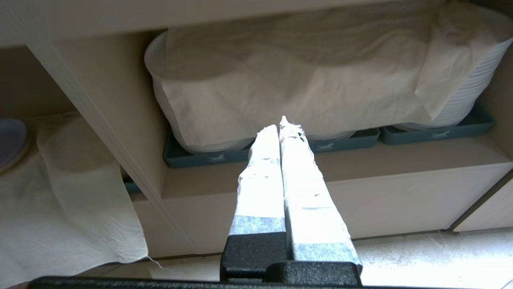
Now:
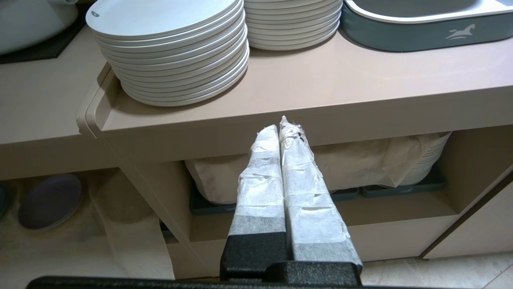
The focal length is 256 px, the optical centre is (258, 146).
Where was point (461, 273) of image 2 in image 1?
[501, 249]
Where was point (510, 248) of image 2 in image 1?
out of view
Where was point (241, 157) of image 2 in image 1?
[226, 74]
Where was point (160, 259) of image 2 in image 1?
[125, 220]
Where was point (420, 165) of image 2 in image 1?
[463, 95]
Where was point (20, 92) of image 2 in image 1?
out of view
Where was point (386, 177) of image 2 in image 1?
[419, 108]
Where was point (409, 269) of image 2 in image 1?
[435, 245]
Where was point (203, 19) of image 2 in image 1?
out of view
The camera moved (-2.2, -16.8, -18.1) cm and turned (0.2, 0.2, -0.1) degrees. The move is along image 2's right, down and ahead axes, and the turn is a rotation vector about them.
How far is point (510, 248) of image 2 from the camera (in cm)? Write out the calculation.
Same point in image 1: out of view, so can't triangulate
Depth: about 103.7 cm
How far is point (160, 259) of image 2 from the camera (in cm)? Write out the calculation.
Same point in image 1: (125, 220)
Lens distortion: small
Corrected for the turn = (125, 220) rotated by (-0.2, -0.2, 0.1) degrees = (124, 221)
Disparity in y = 221 - 259 = -38 px
Pixels from centre = 221 - 146 = 75 px
Depth = (focal length * move down - pixels from centre * move ahead) / disparity = (256 * (-16.8) - 75 * (-18.1)) / (-38) = (-4300.8 - (-1357.5)) / (-38) = -2943.3 / (-38) = 77.5 cm
